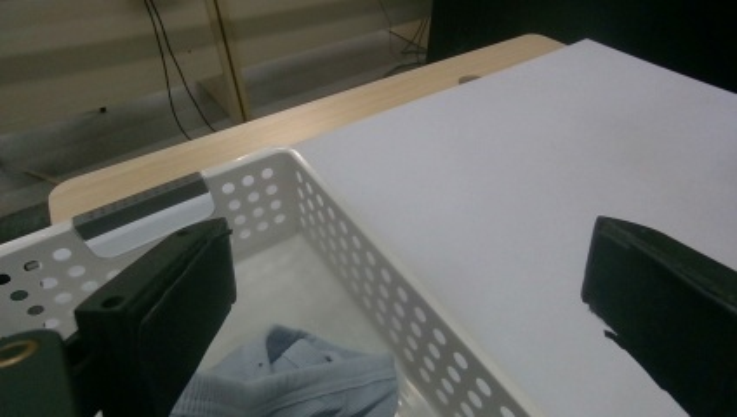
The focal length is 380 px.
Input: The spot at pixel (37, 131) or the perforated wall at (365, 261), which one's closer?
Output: the perforated wall at (365, 261)
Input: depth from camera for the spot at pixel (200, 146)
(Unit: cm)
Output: about 44.7 centimeters
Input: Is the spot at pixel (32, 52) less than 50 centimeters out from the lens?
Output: no
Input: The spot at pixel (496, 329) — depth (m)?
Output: about 0.271 meters
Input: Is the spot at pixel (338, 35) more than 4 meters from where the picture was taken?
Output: no
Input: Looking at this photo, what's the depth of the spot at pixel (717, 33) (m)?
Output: about 0.679 meters
